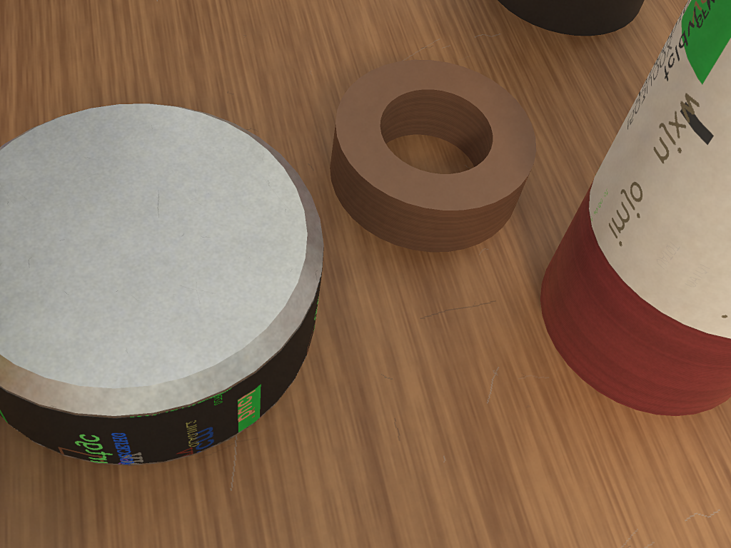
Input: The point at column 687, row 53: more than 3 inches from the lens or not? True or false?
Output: True.
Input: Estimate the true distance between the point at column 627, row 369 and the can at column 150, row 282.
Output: ~4 inches
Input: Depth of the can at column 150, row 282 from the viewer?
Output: I'd say 7 inches.
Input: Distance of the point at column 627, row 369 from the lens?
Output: It's roughly 8 inches from the lens.
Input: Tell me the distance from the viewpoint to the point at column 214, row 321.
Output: About 7 inches.
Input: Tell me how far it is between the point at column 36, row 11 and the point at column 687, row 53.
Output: Estimated: 8 inches.
